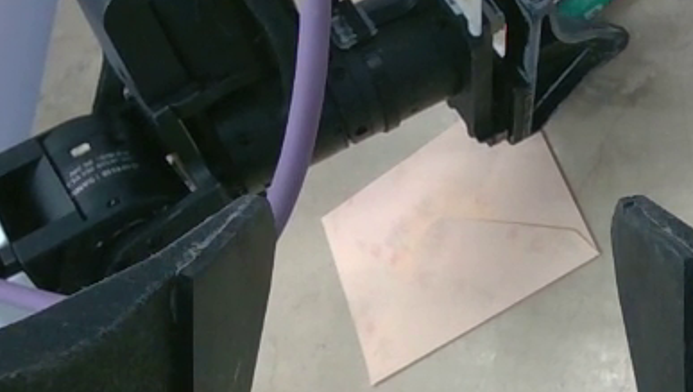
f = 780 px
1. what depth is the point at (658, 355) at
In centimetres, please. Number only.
11.6
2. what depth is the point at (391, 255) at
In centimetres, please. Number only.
47.1
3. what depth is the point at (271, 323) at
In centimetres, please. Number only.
53.6
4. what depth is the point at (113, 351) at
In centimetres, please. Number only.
8.8
